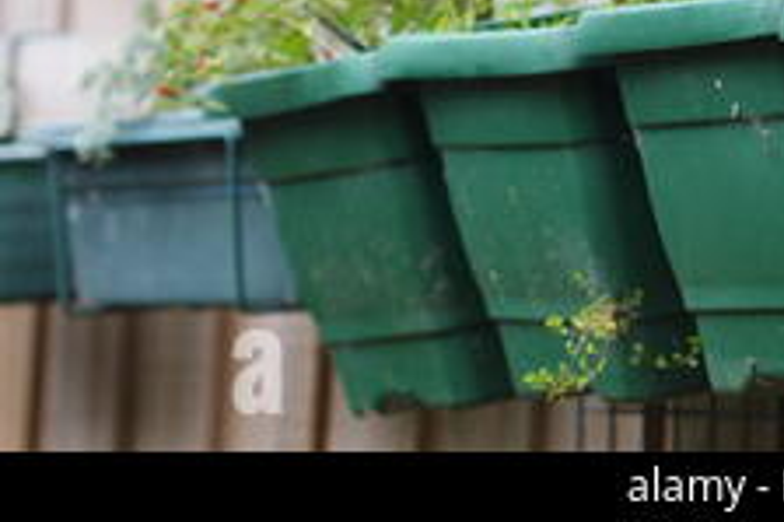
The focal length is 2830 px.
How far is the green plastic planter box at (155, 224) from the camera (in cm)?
351.6
